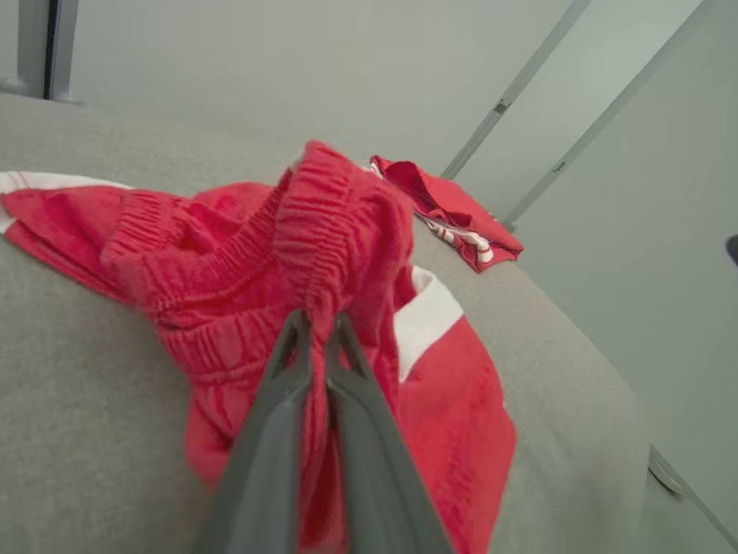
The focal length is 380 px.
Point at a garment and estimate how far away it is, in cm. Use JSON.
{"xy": [453, 214], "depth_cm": 43.2}
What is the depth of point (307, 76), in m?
0.694
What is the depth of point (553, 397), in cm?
31.9
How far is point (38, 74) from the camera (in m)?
0.499
